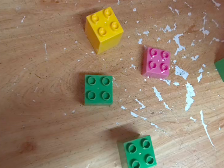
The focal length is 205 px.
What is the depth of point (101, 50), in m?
0.25
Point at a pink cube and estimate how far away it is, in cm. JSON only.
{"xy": [157, 62], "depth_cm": 26.2}
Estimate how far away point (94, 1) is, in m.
0.27
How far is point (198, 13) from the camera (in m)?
0.32
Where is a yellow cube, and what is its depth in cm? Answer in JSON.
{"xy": [104, 29], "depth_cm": 22.6}
